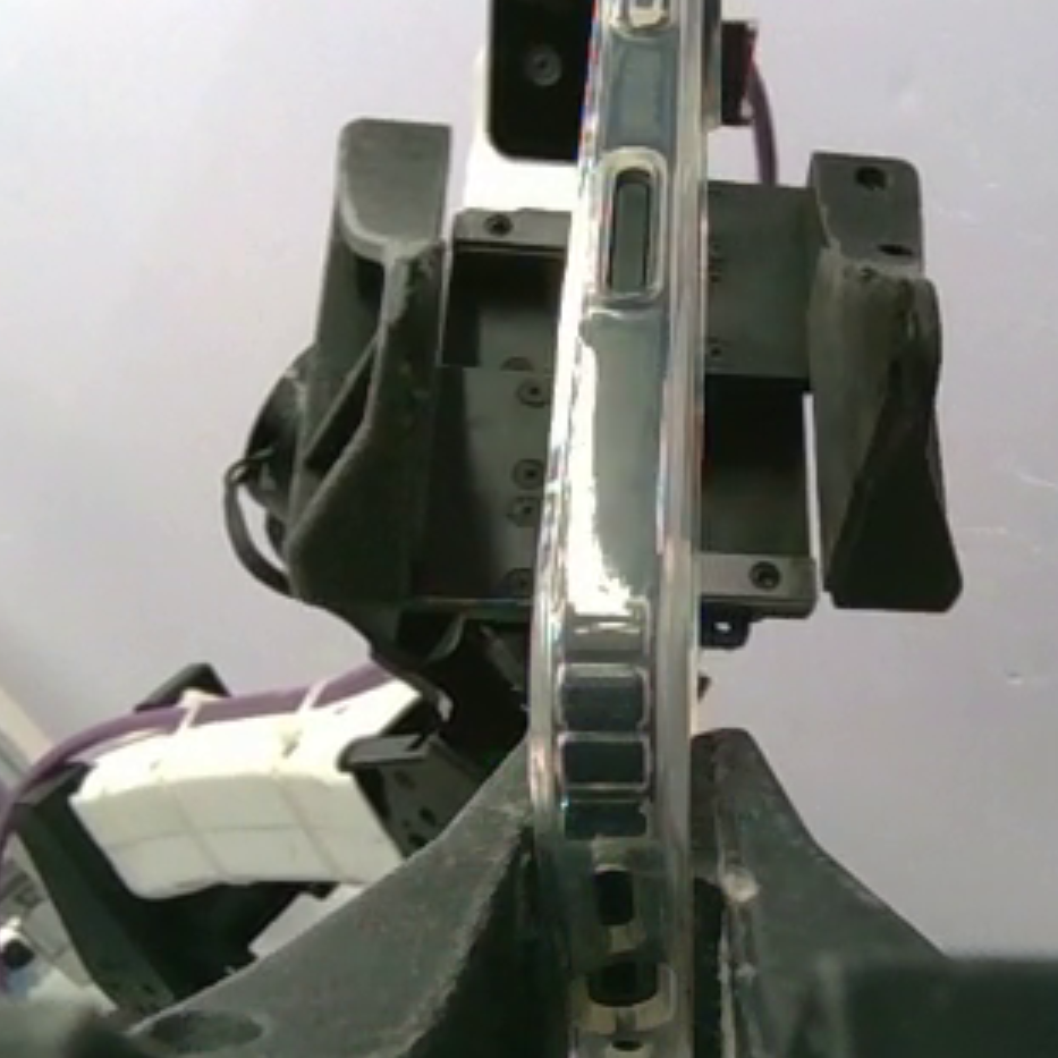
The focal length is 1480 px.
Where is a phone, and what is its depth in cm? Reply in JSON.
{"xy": [614, 661], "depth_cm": 11.1}
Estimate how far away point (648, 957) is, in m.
0.119
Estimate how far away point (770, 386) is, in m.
0.290
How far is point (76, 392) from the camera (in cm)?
79.9
